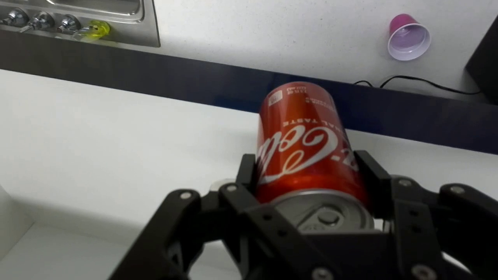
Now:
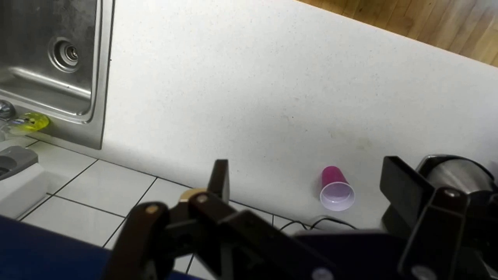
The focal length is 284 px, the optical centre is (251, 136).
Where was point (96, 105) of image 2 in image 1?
[145, 1]
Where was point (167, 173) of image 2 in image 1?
[225, 58]
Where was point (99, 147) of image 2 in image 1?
[158, 45]
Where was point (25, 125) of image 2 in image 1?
[91, 32]
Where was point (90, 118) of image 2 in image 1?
[143, 14]
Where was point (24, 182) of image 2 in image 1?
hidden
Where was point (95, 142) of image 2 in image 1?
[153, 40]
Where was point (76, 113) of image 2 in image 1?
[129, 13]
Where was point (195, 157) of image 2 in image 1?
[249, 36]
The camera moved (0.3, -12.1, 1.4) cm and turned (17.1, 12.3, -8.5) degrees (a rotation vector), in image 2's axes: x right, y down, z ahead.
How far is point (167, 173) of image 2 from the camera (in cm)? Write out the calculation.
Match in image 1: (225, 58)
Lens distortion: small
With the camera's turn undone = (225, 58) rotated by (-17.1, -12.3, 8.5) degrees = (169, 136)
Shift in y = 136 − 173 = -37 px
Pixels from centre = 136 − 136 = 0 px
Depth = (focal length × move down − pixels from centre × move ahead) ÷ shift = (284 × (-12.1) − 0 × 1.4) ÷ (-37) = (-3436.4 − 0) ÷ (-37) = -3436.4 ÷ (-37) = 92.9 cm
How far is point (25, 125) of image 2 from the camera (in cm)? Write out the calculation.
Match in image 1: (91, 32)
Lens distortion: small
With the camera's turn undone = (91, 32) rotated by (-17.1, -12.3, 8.5) degrees = (29, 85)
Shift in y = 85 − 125 = -40 px
Pixels from centre = 85 − 136 = -51 px
Depth = (focal length × move down − pixels from centre × move ahead) ÷ shift = (284 × (-12.1) − (-51) × 1.4) ÷ (-40) = (-3436.4 − (-71.4)) ÷ (-40) = -3365 ÷ (-40) = 84.1 cm
